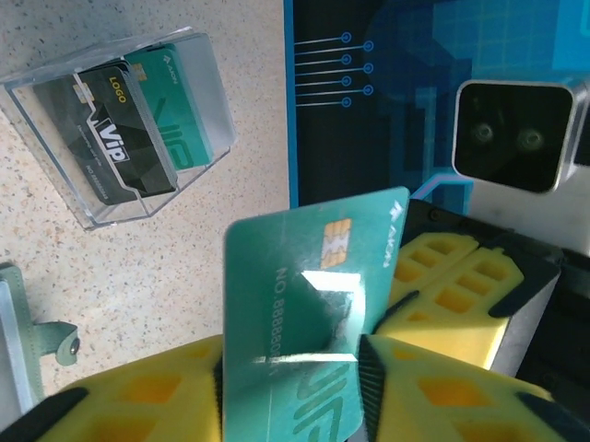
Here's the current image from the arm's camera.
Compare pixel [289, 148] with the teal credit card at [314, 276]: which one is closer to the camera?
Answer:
The teal credit card at [314, 276].
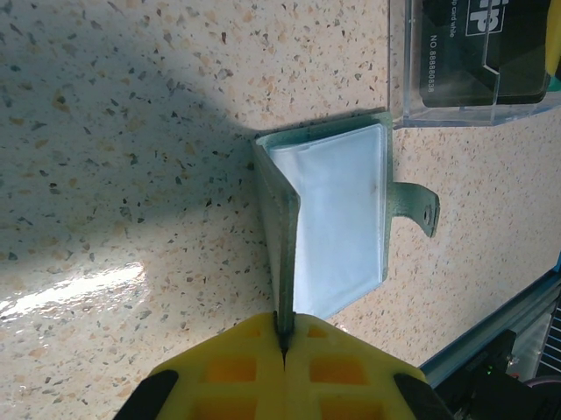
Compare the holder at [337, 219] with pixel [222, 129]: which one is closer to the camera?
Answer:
Pixel [222, 129].
